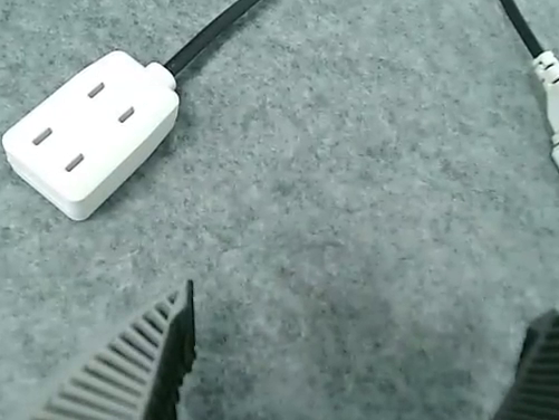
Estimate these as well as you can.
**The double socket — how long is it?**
47 mm.

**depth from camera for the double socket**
130 mm.

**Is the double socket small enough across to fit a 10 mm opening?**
No.

